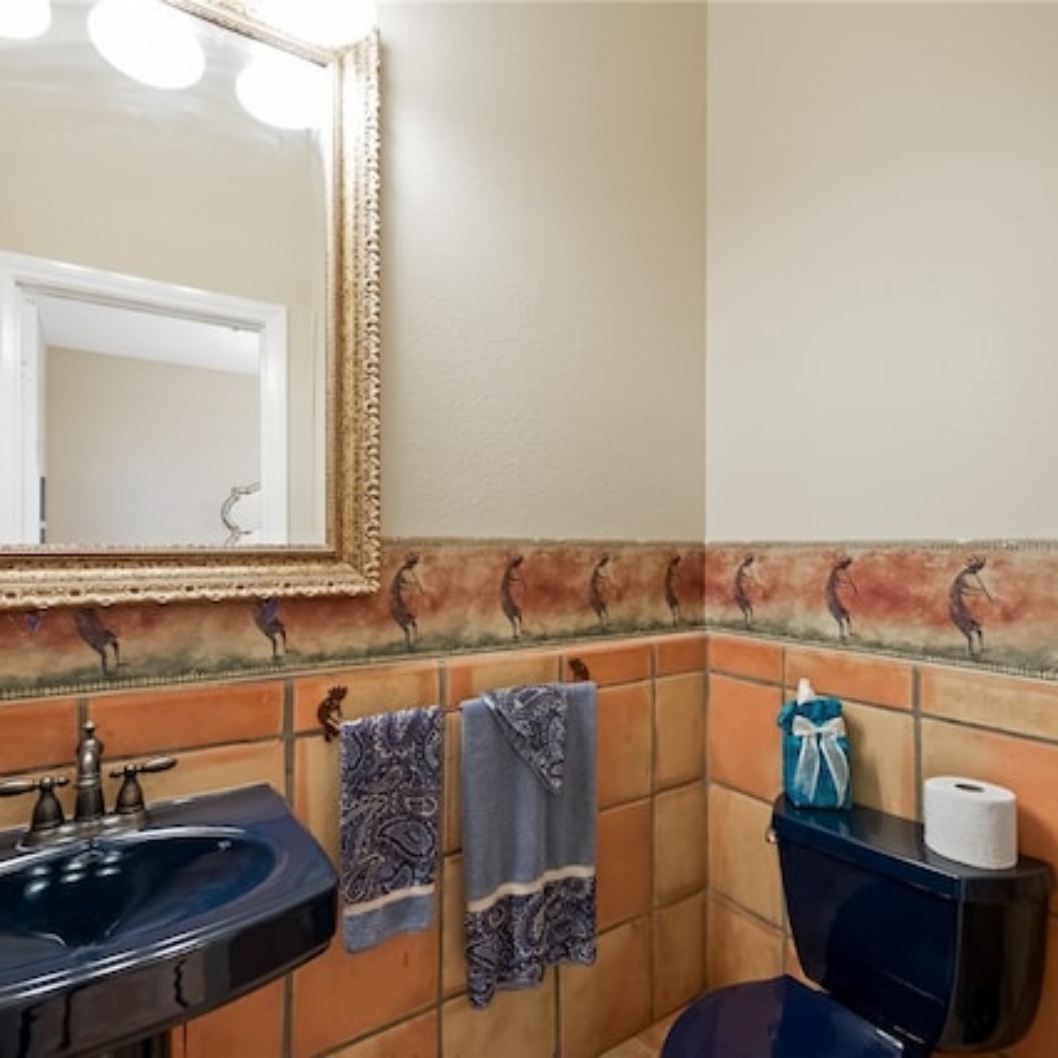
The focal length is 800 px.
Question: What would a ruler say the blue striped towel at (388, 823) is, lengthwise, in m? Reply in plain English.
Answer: About 0.36 metres, I think.

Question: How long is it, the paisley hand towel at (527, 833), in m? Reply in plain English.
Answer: Around 0.50 metres, longest side.

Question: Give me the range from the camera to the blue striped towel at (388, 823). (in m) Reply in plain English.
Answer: Looks like 1.23 metres.

